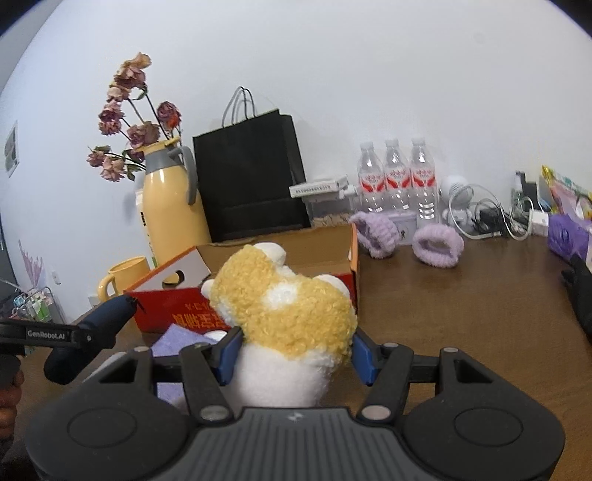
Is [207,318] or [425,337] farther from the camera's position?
[207,318]

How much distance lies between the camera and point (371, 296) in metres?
0.363

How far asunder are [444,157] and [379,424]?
0.689 meters

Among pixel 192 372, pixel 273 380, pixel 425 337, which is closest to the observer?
pixel 192 372

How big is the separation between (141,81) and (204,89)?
267 mm

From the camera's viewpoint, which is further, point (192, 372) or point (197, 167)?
point (197, 167)

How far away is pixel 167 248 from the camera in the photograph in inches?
21.20

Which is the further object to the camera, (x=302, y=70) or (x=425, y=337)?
(x=302, y=70)

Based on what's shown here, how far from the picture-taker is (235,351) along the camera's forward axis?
0.370ft

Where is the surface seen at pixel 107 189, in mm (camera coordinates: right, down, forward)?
(-745, -304, 864)

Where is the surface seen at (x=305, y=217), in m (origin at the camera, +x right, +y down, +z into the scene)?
(0.020, -0.111, 0.609)

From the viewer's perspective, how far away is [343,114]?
1.951 feet

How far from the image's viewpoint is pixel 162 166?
50.8cm

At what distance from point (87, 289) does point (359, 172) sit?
1383 millimetres

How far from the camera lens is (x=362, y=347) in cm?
10.7

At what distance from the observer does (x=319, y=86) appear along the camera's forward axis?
580mm

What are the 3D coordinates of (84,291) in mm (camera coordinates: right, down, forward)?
(-1131, 126, 1142)

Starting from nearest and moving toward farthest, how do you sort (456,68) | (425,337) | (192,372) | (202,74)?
(192,372) → (425,337) → (456,68) → (202,74)

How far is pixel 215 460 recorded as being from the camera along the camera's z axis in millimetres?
40

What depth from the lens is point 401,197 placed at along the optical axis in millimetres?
589

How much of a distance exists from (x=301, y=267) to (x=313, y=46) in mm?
567

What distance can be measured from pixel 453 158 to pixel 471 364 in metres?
0.659

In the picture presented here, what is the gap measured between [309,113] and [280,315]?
64.0 centimetres
